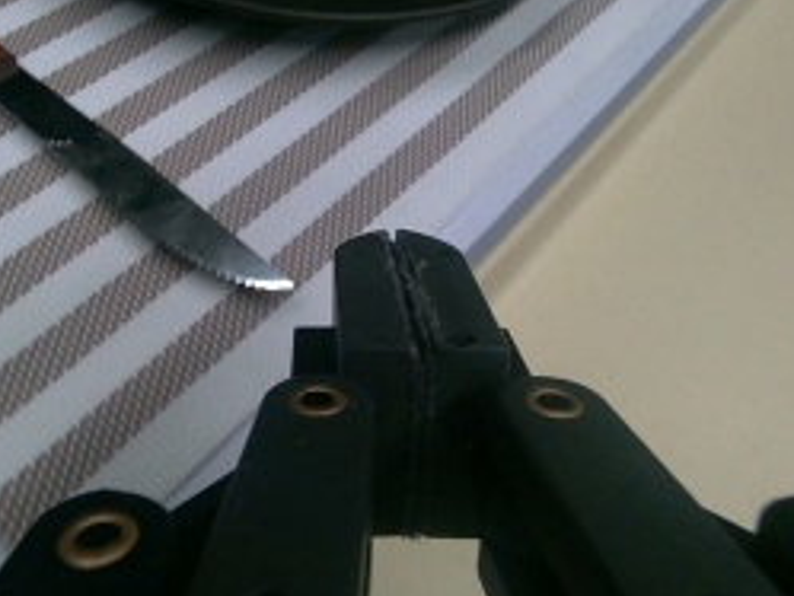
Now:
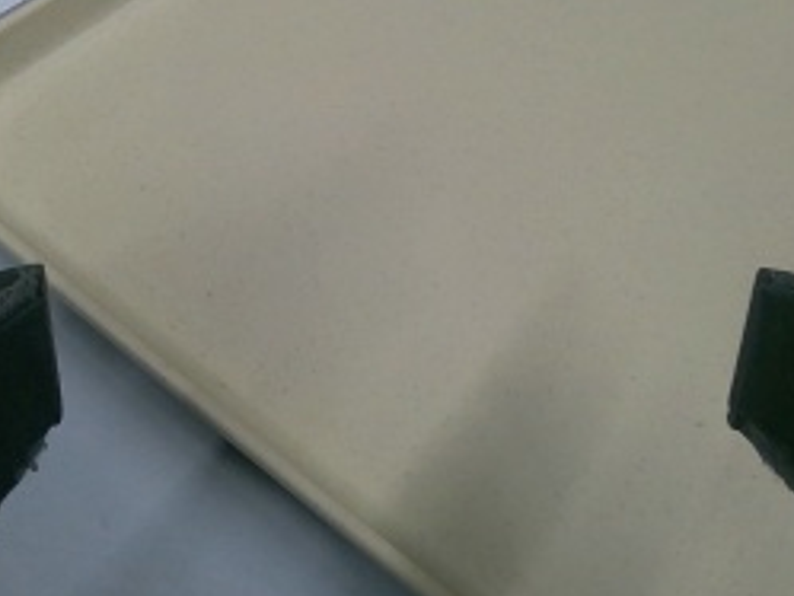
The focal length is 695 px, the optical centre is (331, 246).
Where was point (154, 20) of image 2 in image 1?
hidden
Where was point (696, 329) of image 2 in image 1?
out of view
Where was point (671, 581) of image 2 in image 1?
out of view
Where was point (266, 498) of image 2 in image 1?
out of view
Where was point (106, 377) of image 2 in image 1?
out of view
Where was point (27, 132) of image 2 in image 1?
out of view
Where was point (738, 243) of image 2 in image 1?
out of view
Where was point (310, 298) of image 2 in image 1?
out of view
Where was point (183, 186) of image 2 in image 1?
out of view
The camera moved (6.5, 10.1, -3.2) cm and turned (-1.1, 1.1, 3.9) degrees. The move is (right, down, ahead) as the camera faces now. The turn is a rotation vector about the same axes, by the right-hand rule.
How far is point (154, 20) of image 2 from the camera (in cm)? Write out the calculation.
Same point in image 1: hidden, so can't triangulate
Depth by eye ≈ 18.6 cm
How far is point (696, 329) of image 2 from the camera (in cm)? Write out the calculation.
Same point in image 1: out of view, so can't triangulate
Depth by eye ≈ 15.1 cm
